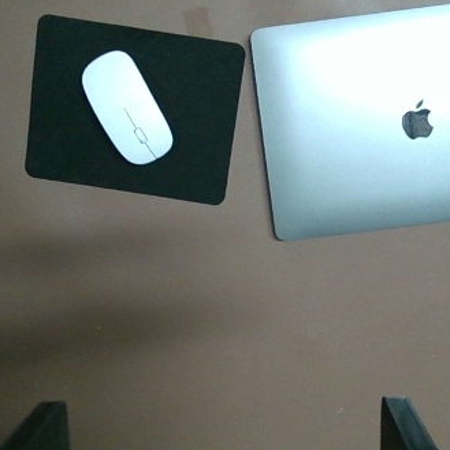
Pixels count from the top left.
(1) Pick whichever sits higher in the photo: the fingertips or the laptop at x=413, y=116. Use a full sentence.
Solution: The laptop at x=413, y=116 is higher in the photo.
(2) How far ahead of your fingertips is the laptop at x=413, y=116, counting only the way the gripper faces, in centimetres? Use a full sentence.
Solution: Depth-wise, along the approach, the laptop at x=413, y=116 lies in front of the fingers by 37.1 cm.
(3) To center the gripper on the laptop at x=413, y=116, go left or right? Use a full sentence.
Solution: Measured against the claw, the laptop at x=413, y=116 lies right.
